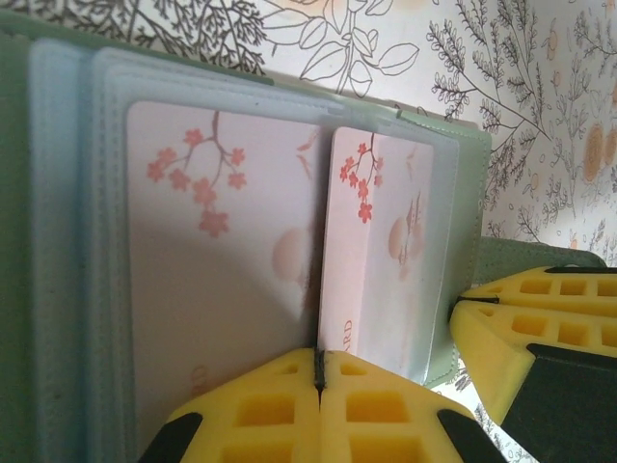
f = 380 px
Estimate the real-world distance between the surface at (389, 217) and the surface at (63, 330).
8.2 centimeters
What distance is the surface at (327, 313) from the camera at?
9.5 centimeters
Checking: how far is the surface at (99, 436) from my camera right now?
6.9 centimeters
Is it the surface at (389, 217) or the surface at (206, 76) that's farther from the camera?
the surface at (389, 217)
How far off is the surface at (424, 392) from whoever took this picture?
7.0 centimeters
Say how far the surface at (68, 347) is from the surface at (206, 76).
5.6 centimeters
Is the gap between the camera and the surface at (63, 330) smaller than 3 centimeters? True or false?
false
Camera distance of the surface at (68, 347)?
6.5 centimeters
